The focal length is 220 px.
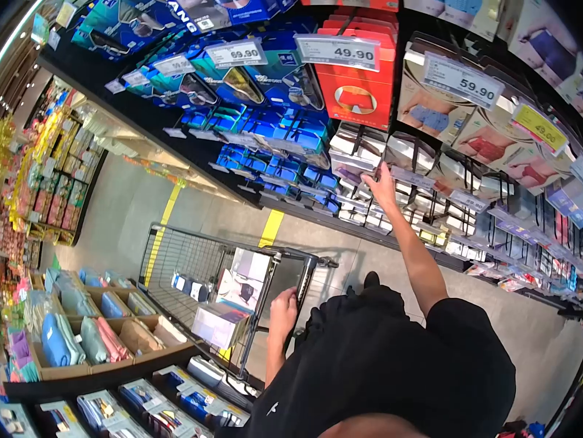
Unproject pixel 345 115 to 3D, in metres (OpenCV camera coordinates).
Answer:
(0.116, -0.219, 0.429)

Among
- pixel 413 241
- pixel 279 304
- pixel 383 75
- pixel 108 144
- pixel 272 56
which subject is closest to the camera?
pixel 383 75

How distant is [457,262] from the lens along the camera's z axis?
1144mm

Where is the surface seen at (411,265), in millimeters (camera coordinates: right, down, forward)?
(255, 97, 416)

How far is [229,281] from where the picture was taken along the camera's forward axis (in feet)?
3.192

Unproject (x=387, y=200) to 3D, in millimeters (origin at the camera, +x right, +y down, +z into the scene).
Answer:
(232, -44, 504)

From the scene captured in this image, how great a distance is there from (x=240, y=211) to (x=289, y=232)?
424 millimetres

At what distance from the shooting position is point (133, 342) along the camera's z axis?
3.555ft

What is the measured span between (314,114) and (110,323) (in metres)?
1.777

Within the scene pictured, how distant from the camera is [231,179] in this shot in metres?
1.159

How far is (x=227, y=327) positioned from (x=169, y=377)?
908 mm

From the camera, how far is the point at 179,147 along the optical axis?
999mm

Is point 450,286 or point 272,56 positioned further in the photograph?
point 450,286

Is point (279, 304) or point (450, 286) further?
point (450, 286)

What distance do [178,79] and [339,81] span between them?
395 mm

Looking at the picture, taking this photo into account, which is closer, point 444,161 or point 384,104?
point 384,104

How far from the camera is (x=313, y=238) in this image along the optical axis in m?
1.532

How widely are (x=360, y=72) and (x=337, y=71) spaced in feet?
0.133

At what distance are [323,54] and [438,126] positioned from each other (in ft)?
0.930

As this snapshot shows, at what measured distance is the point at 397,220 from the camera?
18.45 inches

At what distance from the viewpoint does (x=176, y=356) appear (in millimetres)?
1204

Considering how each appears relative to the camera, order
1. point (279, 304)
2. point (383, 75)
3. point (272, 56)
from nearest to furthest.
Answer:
point (383, 75) → point (272, 56) → point (279, 304)

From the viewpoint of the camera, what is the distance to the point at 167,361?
110.6 cm
